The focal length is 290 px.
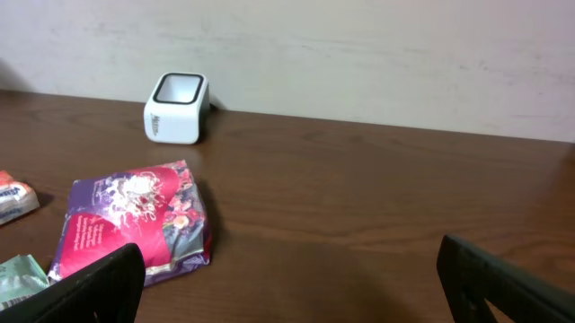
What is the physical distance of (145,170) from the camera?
31.5 centimetres

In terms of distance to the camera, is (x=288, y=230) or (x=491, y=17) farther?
(x=491, y=17)

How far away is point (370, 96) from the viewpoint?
1.919 feet

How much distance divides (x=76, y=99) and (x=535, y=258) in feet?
2.71

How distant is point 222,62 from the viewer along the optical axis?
1.885ft

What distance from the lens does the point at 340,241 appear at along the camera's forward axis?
325mm

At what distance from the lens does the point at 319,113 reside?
2.012 ft

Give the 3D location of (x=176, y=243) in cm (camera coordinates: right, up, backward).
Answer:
(-9.3, -7.1, -24.9)

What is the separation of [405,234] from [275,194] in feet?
0.55

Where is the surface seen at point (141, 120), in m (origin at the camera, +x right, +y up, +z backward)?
(-0.274, 0.076, -0.555)

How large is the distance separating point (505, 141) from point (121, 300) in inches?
27.82

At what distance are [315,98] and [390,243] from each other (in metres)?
0.35

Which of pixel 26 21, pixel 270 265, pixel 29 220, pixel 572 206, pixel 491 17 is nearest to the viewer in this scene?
pixel 270 265

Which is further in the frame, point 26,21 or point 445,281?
point 26,21

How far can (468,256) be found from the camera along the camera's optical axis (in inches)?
3.17

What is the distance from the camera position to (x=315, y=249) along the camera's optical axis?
313 mm

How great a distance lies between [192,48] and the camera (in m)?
0.56

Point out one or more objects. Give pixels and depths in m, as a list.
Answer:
- purple packet (135,223): 0.245 m
- scanner (176,107): 0.461 m
